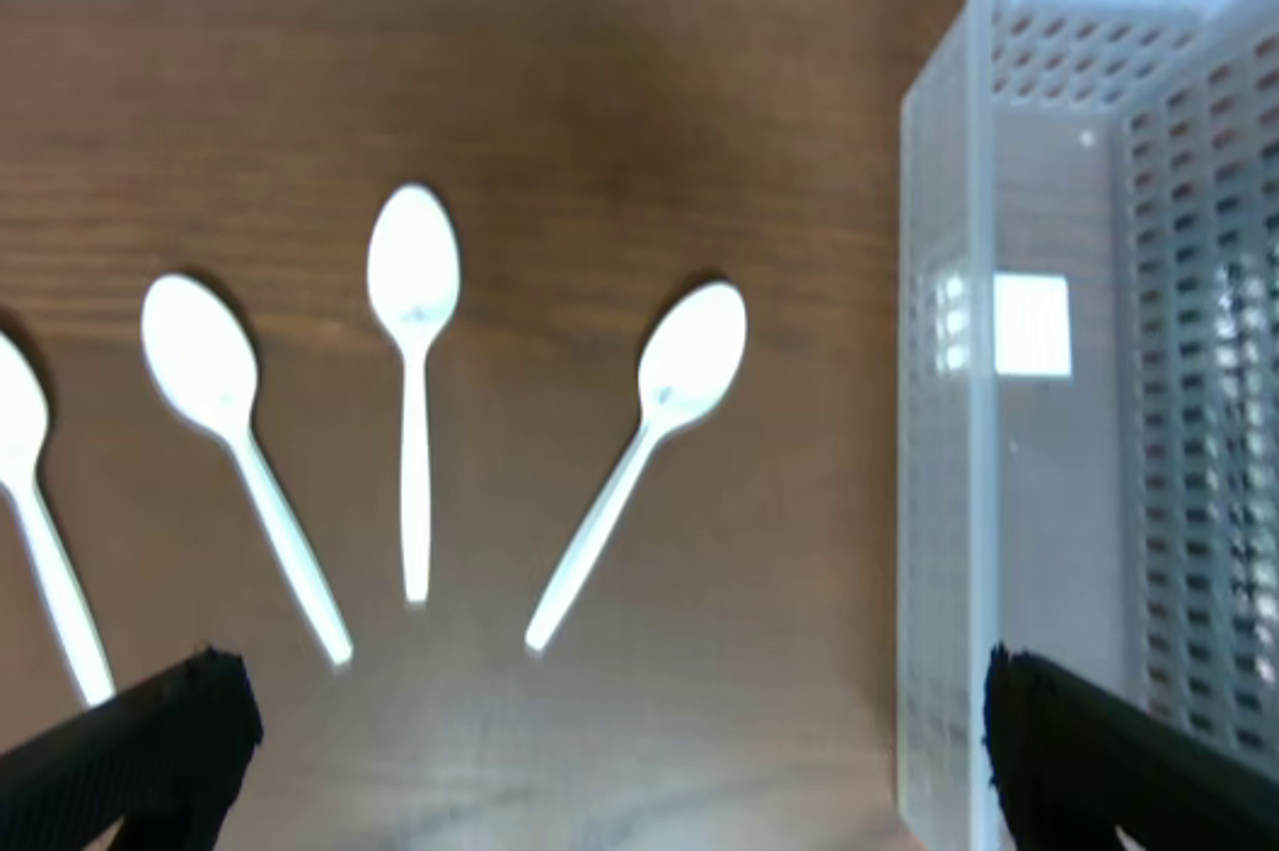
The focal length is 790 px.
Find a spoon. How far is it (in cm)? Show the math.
Location: (692, 354)
Edges: (557, 627), (729, 283)
Size in pixels = √((729 − 557)² + (627 − 283)²) = 385 px
Actual size ≈ 16.0 cm
Distance from the camera = focal length × actual size / size in pixels = 790 × 16.0 / 385 = 32.8 cm
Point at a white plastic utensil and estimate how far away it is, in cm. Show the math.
Location: (414, 250)
Edges: (413, 184), (413, 603)
Size in pixels = 603 − 184 = 419 px
Actual size ≈ 17.2 cm
Distance from the camera = focal length × actual size / size in pixels = 790 × 17.2 / 419 = 32.4 cm
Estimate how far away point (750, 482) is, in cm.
33.7
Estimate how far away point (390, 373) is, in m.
0.33
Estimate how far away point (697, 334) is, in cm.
33.1
